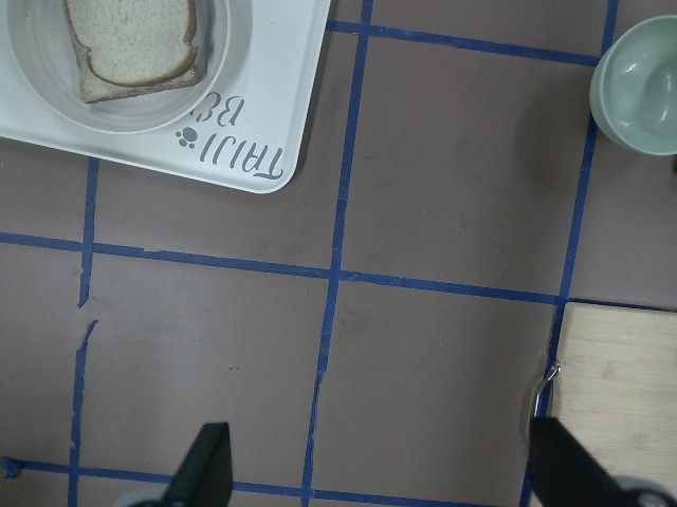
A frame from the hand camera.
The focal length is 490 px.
Q1. what correction lines the end effector up with the bread at column 134, row 41? horizontal and vertical
A1. Left by 19.8 cm; up by 21.6 cm

Q2. After going 40 cm forward, am I still short of the bread at column 134, row 41?
A2. No

